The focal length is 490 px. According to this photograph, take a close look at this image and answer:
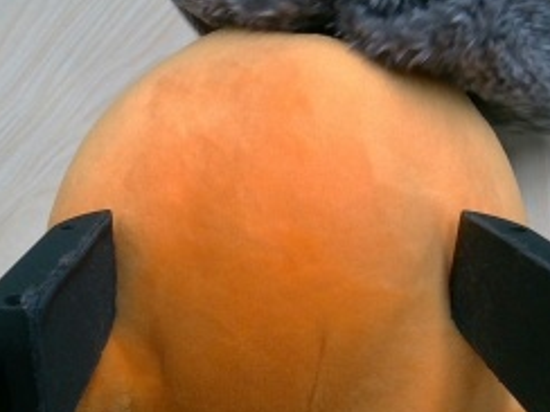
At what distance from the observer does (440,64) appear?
116 millimetres

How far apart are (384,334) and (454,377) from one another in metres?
0.02

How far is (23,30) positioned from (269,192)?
31.7 cm

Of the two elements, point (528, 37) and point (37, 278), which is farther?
point (528, 37)

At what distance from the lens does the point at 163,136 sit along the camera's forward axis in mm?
91

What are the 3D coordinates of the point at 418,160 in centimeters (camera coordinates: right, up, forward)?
(2.6, 0.8, 9.3)

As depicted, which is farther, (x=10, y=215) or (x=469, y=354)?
(x=10, y=215)

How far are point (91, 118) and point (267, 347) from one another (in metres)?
0.21

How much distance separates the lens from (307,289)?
8.2 cm

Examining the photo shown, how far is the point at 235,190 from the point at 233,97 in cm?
1.9

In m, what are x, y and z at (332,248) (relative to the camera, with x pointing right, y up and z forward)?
(0.009, -0.007, 0.083)

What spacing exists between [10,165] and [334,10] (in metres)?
0.19

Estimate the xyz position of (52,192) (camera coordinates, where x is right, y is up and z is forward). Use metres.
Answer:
(-0.104, 0.006, 0.223)

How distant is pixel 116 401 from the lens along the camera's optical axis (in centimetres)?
8.6

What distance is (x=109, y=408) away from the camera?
86 mm

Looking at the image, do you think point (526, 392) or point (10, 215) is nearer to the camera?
point (526, 392)

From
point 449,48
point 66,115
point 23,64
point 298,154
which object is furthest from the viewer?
point 23,64

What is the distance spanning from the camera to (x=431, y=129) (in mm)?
100

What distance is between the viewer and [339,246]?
0.08 metres

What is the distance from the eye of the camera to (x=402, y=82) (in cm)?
10.5

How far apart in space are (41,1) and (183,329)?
35.4 centimetres

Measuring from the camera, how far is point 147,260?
3.41 inches

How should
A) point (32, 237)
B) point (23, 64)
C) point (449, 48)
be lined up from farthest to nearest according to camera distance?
1. point (23, 64)
2. point (32, 237)
3. point (449, 48)
